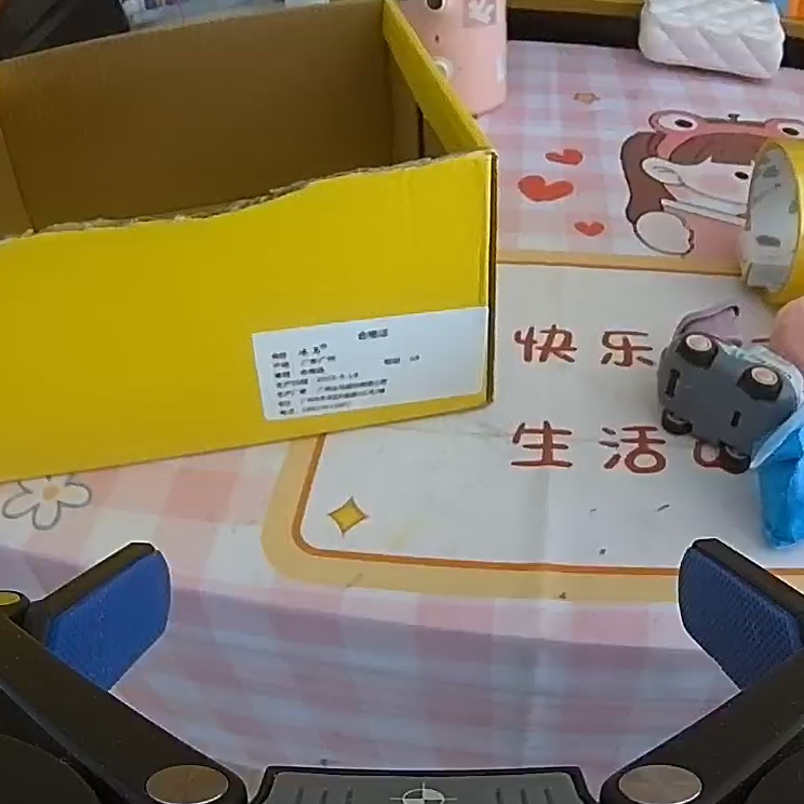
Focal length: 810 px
point-to-point distance the white label located at (371, 359)–the yellow box located at (165, 321)	0.08 m.
the yellow box depth from viewpoint	0.27 m.
